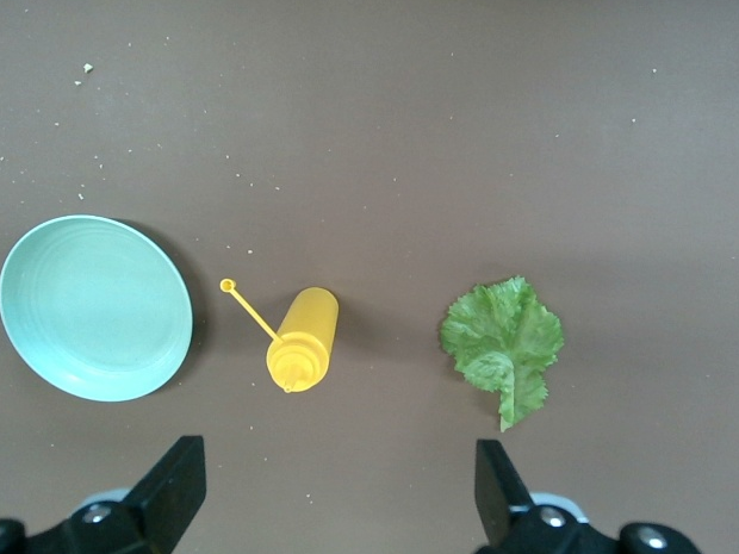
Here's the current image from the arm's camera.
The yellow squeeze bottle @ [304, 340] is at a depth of 13.8 in.
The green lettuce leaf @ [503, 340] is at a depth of 18.8 in.
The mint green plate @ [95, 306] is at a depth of 19.4 in.
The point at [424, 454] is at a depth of 20.7 in.
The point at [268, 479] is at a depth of 21.3 in.
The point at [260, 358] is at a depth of 19.8 in.
